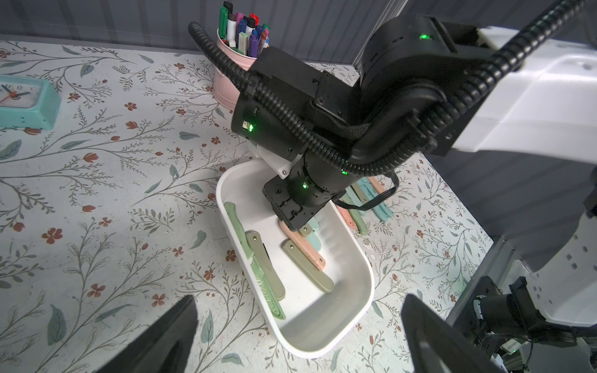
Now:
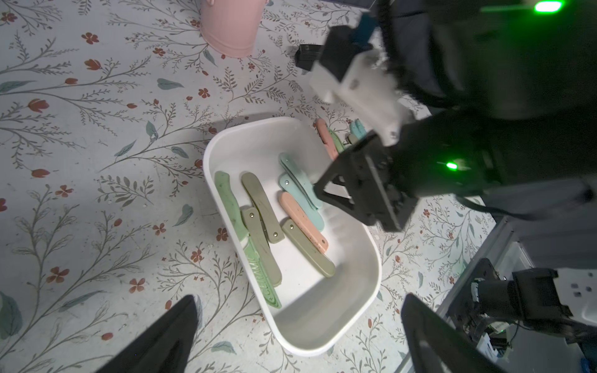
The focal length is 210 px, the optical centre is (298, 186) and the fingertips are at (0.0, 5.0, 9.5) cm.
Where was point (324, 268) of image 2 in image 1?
[324, 284]
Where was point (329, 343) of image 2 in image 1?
[328, 344]
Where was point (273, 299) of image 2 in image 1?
[278, 312]
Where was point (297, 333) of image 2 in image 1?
[300, 343]
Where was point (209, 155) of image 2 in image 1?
[220, 188]
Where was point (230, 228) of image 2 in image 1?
[239, 247]
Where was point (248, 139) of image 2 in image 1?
[252, 174]
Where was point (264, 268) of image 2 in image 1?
[268, 284]
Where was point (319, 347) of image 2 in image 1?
[319, 349]
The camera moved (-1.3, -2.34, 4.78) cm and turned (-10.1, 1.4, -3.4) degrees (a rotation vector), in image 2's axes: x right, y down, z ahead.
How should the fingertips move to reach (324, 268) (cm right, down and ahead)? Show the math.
In image 1: (324, 284)
Lens distortion: small, but non-square pixels can throw off triangulation
Estimated depth ≈ 29.5 cm
Right of the camera ≈ 3.7 cm
Down from the camera ≈ 10.9 cm
From the fingertips = (right, down, depth) - fingertips = (3.7, 10.9, 29.5) - (0.0, 5.0, 9.5) = (3.7, 5.9, 20.0) cm
Between the fingers? no
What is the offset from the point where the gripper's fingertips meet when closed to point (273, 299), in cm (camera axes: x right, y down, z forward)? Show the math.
In image 1: (278, 312)
Lens distortion: small
Without the rotation = (278, 312) rotated by (10.1, -1.4, 3.4) degrees = (269, 265)
Disparity in y = 265 - 299 = -34 px
Pixels from centre = 265 - 186 = 79 px
Depth = (focal length * move down - pixels from centre * move ahead) / disparity = (210 * (-2.34) - 79 * 4.78) / (-34) = (-491.4 - 377.62) / (-34) = -869.02 / (-34) = 25.6 cm
Right of the camera ≈ -3.0 cm
Down from the camera ≈ 13.0 cm
From the fingertips = (right, down, depth) - fingertips = (-3.0, 13.0, 25.6) - (0.0, 5.0, 9.5) = (-3.0, 8.0, 16.1) cm
Between the fingers? no
